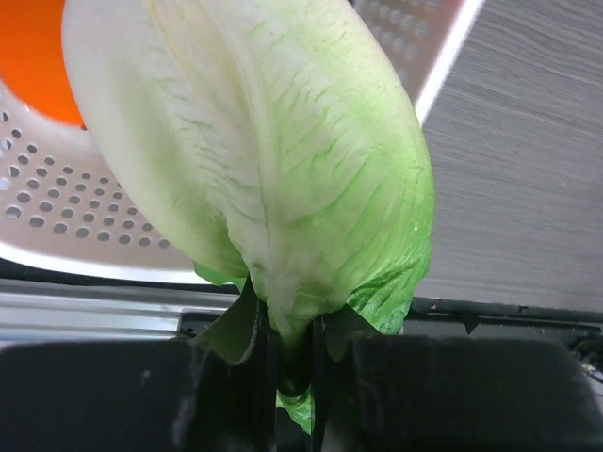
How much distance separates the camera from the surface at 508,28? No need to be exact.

It's roughly 26cm from the lens.

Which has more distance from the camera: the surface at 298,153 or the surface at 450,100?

Looks like the surface at 450,100.

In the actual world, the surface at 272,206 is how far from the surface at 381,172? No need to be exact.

3cm

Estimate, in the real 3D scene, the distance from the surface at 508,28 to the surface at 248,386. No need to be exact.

Roughly 30cm.

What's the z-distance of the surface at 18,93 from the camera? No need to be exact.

Roughly 22cm from the viewpoint.

